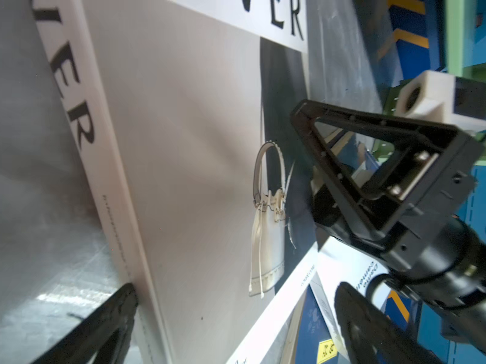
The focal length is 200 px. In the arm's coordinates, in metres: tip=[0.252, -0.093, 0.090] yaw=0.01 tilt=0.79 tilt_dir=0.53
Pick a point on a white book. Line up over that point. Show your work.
White book: at (166, 56)
Where the gripper would land: (206, 274)
Gap right in the picture ≈ -0.016 m
Gap up in the picture ≈ 0.103 m
Picture right, in the arm's axes = (cos(yaw), sin(yaw)) = (cos(0.01), sin(0.01)) = (1.000, 0.010)
Picture up, in the arm's axes = (-sin(yaw), cos(yaw)) = (-0.010, 1.000)
Move = gap right × picture right + gap up × picture up = -0.016 × (1.000, 0.010) + 0.103 × (-0.010, 1.000) = (-0.017, 0.103) m
Target = tip + move = (0.252, -0.093) + (-0.017, 0.103) = (0.235, 0.010) m
Length of the move = √((-0.017)² + 0.103²) = 0.104 m
Lined up before moving (within 0.02 m)? 0.104 ≥ 0.02, so no
